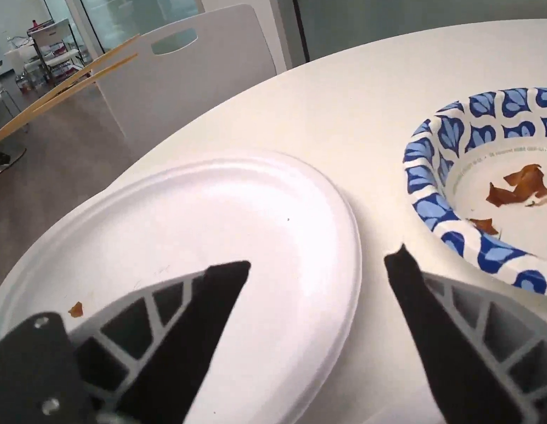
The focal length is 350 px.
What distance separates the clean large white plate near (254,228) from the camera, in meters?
0.25 meters
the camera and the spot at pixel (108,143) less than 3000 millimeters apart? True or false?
true
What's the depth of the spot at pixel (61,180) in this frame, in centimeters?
232 centimeters
